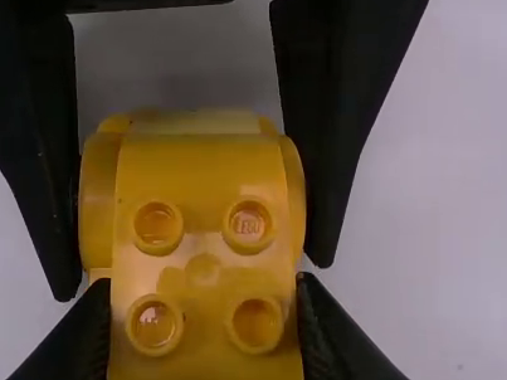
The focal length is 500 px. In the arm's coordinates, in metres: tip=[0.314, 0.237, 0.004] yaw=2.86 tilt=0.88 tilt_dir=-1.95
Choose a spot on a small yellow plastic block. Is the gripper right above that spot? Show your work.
Small yellow plastic block: pixel (191, 199)
Going straight down, the gripper lands at: (203, 303)
Offset right in the picture ≈ -0.004 m
Offset up in the picture ≈ 0.018 m
Picture right, in the arm's axes = (cos(yaw), sin(yaw)) = (cos(2.86), sin(2.86)) = (-0.961, 0.278)
Picture up, in the arm's axes = (-sin(yaw), cos(yaw)) = (-0.278, -0.961)
Move = offset right × picture right + offset up × picture up = -0.004 × (-0.961, 0.278) + 0.018 × (-0.278, -0.961) = (-0.001, -0.018) m
New position = tip + move = (0.314, 0.237) + (-0.001, -0.018) = (0.313, 0.219) m
Distance to move = √((-0.001)² + (-0.018)²) = 0.018 m
Lined up (within 0.02 m)? 0.018 < 0.02, so yes
